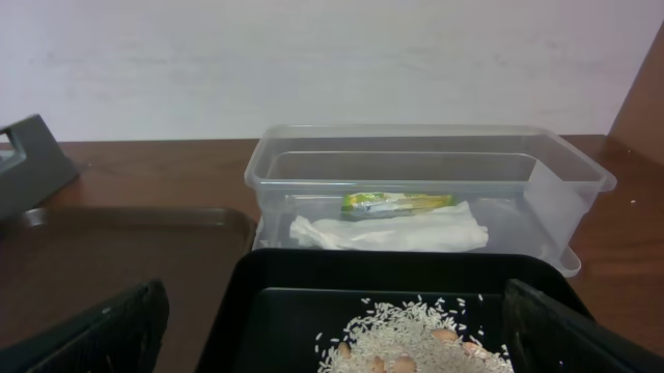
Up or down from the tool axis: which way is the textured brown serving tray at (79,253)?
It's down.
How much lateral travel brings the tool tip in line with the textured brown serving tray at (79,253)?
From here, 10.4 inches to the left.
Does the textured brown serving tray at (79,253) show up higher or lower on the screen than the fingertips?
The textured brown serving tray at (79,253) is higher in the picture.
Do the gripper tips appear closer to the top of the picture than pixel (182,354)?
Yes.
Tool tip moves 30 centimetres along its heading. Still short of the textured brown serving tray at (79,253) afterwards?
no
